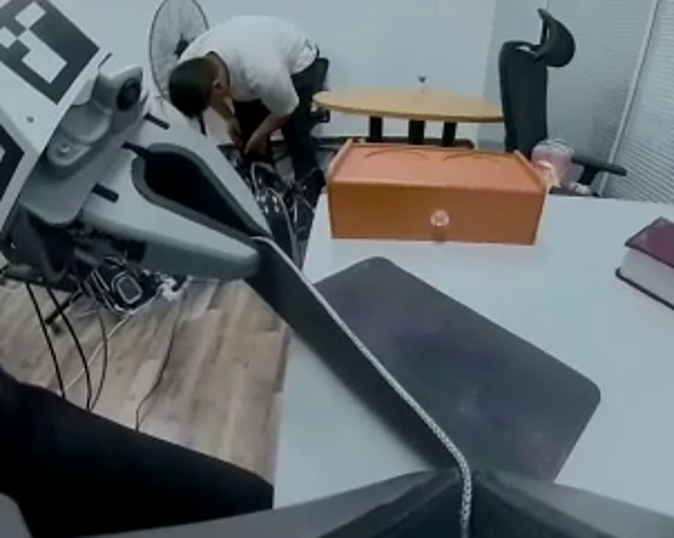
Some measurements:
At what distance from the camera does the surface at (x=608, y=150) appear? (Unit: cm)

Maybe 117.4 centimetres.

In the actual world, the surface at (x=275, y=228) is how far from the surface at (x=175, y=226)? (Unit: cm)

About 127.8 centimetres.

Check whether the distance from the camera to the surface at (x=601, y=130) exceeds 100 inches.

no

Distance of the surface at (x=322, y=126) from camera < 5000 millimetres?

yes

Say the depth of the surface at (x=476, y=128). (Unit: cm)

Approximately 312.9 centimetres.

